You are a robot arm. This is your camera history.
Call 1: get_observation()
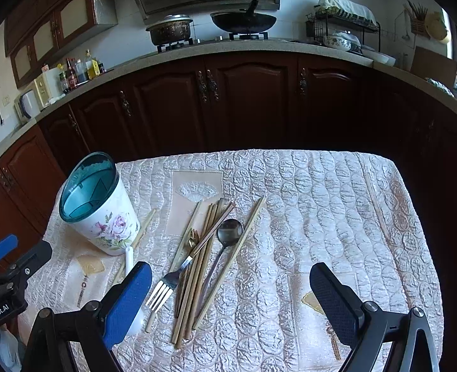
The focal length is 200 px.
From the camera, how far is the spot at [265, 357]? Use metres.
0.156 metres
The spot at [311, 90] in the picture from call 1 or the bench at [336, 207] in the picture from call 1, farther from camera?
the spot at [311, 90] in the picture from call 1
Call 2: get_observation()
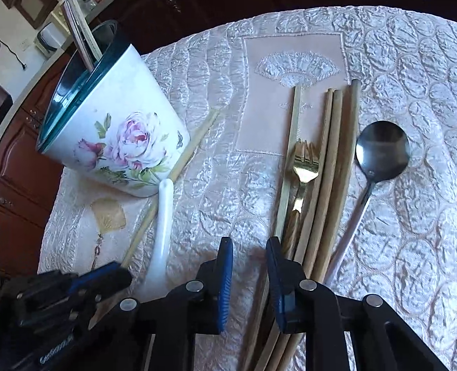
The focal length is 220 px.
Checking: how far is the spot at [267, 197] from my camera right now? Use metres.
0.146 metres
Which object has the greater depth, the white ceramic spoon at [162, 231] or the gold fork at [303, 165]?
the white ceramic spoon
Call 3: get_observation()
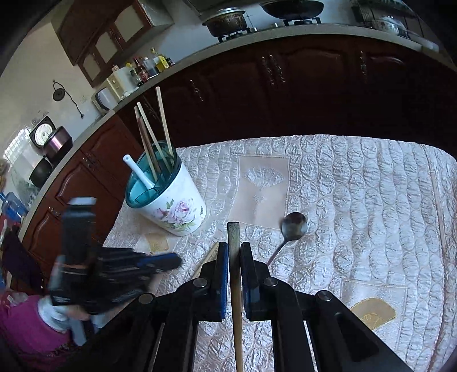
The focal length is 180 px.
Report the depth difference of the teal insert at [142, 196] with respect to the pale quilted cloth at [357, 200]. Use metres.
0.076 metres
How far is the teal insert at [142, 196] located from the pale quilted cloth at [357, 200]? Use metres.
0.366 metres
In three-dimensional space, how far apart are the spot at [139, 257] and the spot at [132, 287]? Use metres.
0.067 metres
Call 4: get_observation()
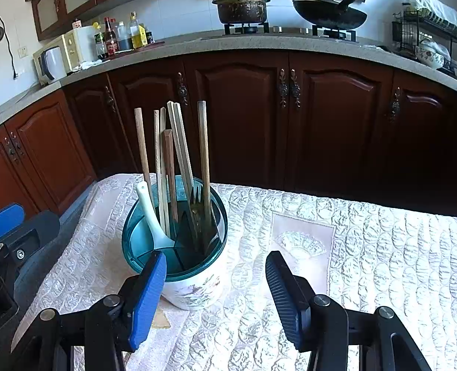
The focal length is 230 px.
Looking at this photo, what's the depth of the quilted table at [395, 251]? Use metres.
0.280 metres
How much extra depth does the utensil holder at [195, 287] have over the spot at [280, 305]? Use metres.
0.126 metres
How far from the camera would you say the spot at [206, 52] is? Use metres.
0.739 metres
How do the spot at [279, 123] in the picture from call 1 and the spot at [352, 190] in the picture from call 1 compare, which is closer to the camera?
the spot at [352, 190] in the picture from call 1
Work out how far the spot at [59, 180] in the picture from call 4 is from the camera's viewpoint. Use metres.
1.049 metres
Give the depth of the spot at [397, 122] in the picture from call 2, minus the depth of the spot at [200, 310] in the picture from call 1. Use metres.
-0.089 metres
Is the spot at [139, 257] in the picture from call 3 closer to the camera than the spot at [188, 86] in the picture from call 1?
yes
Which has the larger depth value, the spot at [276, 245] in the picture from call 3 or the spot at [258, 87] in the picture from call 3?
the spot at [258, 87] in the picture from call 3
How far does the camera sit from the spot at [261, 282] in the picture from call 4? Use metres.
0.298 metres
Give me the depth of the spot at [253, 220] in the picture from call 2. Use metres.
0.143 metres
